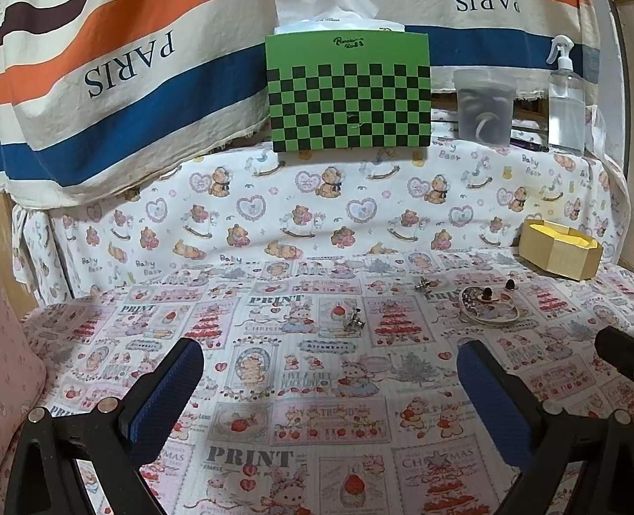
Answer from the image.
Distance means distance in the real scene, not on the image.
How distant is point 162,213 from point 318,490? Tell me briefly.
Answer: The distance from point 318,490 to point 162,213 is 34.9 cm.
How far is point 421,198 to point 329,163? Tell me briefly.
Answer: The distance of point 421,198 from point 329,163 is about 11.8 cm.
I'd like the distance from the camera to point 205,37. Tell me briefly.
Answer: Along the camera's viewing axis, point 205,37 is 25.4 cm out.
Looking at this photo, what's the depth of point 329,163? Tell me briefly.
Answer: The depth of point 329,163 is 32.7 cm.
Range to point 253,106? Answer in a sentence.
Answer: In this image, the depth of point 253,106 is roughly 33.9 cm.
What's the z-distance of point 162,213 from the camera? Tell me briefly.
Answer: The camera sees point 162,213 at a depth of 34.8 cm.
